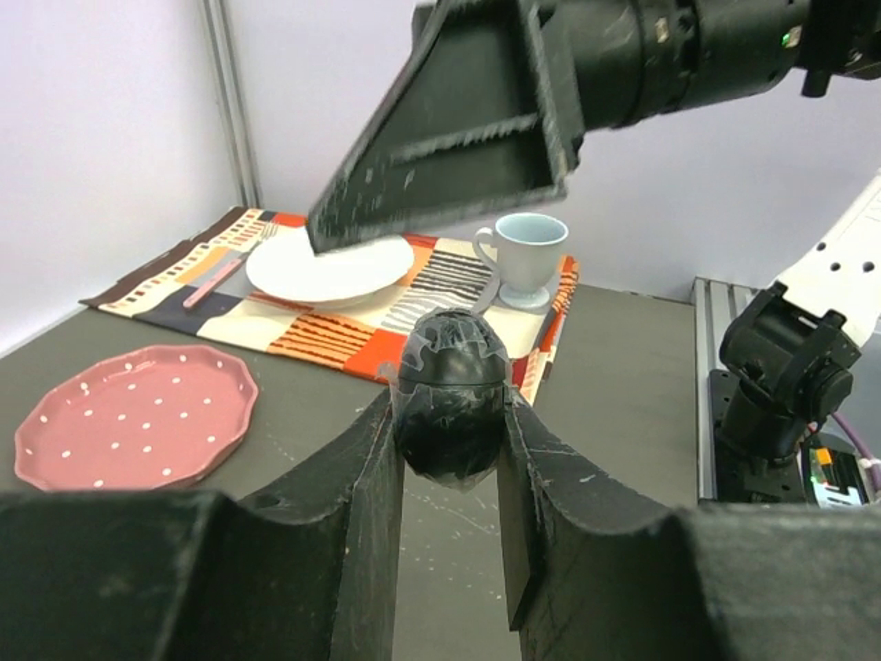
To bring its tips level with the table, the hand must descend 269 millimeters.
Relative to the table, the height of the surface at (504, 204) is 305 millimeters.
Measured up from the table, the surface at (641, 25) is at 350 millimeters.
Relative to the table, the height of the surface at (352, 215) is 302 millimeters.
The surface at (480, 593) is 0 millimeters above the table.
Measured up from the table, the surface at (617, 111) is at 320 millimeters.
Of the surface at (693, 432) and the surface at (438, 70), the surface at (438, 70) is higher.
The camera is 373 millimeters above the table.
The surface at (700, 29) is 349 millimeters above the table.
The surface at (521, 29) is 353 millimeters above the table.
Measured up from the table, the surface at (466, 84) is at 337 millimeters.
